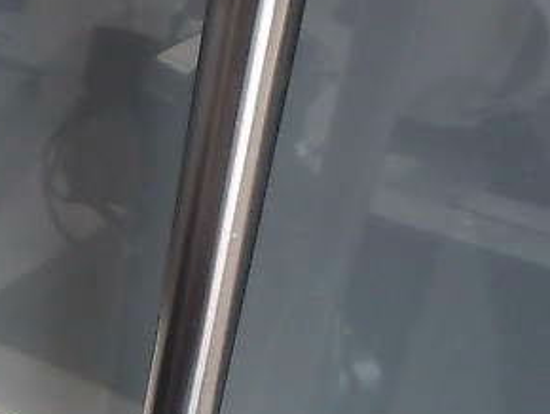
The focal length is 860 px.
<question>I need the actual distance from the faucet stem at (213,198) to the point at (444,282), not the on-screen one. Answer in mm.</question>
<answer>105 mm.</answer>
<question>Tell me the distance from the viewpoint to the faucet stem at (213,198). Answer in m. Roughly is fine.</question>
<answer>0.24 m.</answer>
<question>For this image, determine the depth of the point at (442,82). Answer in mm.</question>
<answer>283 mm.</answer>
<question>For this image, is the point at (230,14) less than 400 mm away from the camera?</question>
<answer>Yes.</answer>
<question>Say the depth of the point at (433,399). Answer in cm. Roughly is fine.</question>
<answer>32 cm.</answer>
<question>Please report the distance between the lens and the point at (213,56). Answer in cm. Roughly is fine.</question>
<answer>23 cm.</answer>
